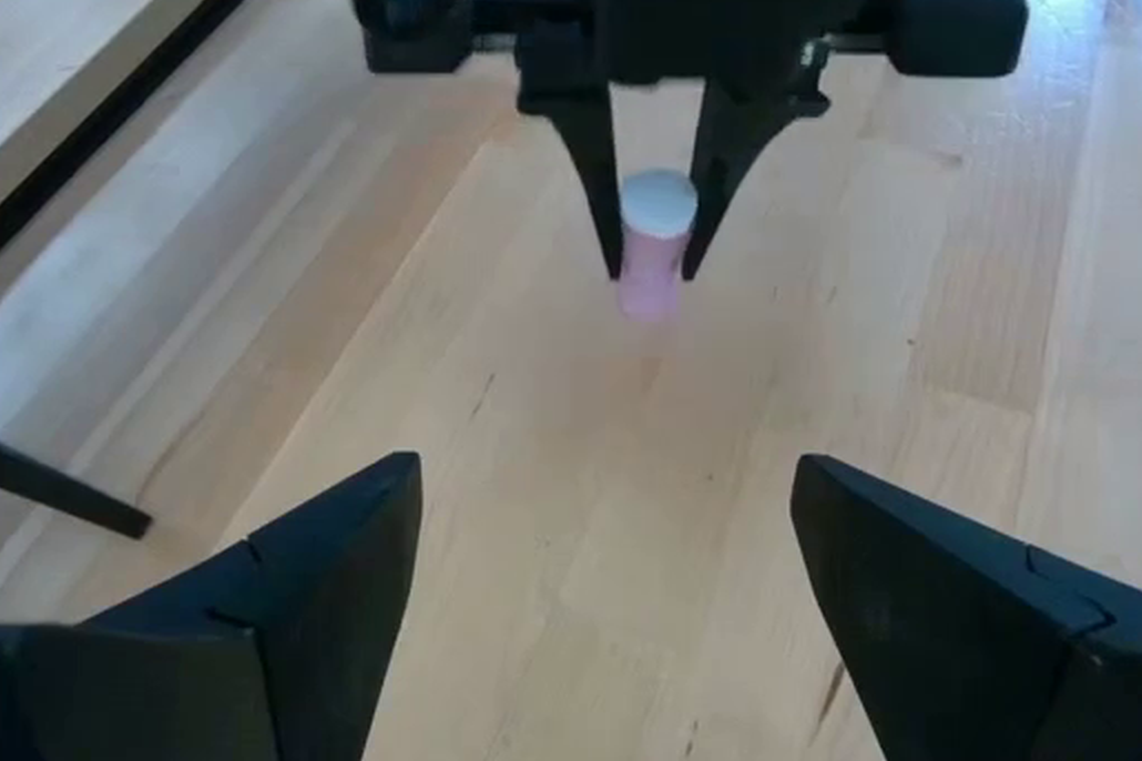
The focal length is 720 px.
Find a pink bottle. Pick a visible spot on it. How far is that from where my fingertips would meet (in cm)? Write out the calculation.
Where the fingertips would meet: at (607, 498), depth: about 11.0 cm
Pink bottle: at (659, 191), depth: about 24.5 cm
Ahead = object depth - fingertip depth = 24.5 - 11.0 = 13.5 cm
Right of the fingertips: about 3.1 cm
Down from the fingertips: about -8.1 cm
Straight-line distance = sqrt(ahead^2 + right^2 + down^2) = sqrt(13.5^2 + 3.1^2 + (-8.1)^2) = 16.0 cm
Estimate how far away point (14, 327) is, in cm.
38.0
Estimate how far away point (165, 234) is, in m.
0.40
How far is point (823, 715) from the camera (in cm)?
23.4
